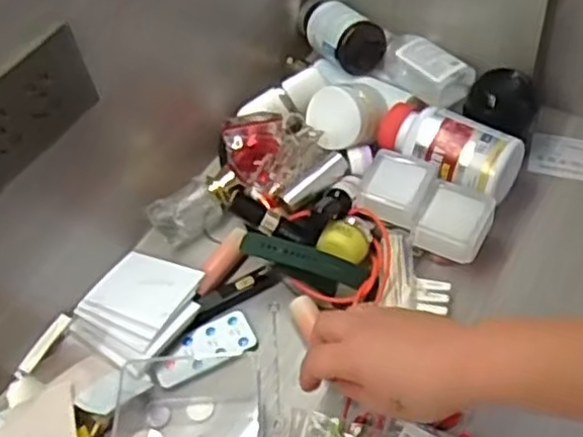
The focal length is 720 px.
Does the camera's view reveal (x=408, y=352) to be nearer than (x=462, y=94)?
Yes

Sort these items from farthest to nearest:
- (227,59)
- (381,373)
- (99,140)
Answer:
(227,59)
(99,140)
(381,373)

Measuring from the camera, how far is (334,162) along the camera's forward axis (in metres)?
0.668

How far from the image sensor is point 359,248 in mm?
611

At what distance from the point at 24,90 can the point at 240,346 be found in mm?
257

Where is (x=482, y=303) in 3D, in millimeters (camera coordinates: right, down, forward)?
(170, 76, 636)

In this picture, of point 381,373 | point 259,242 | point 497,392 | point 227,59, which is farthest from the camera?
point 227,59

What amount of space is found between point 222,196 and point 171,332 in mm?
139

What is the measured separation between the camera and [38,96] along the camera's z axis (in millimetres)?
512

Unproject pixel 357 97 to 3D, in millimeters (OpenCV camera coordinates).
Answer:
(63, -115, 681)

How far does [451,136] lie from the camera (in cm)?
64.0

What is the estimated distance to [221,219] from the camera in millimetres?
679

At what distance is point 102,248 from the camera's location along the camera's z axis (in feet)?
2.241

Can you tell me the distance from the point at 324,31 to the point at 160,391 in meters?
0.384

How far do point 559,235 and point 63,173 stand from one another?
17.92 inches

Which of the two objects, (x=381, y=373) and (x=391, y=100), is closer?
(x=381, y=373)

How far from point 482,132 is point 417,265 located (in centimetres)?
13.3

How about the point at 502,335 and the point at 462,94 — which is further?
the point at 462,94

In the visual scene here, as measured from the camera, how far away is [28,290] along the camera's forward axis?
2.020 feet

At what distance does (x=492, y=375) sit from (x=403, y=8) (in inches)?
18.55

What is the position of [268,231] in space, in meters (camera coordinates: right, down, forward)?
(-0.020, 0.011, 0.624)

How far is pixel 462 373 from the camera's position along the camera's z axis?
0.424 m

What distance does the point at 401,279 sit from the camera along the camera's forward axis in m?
0.611
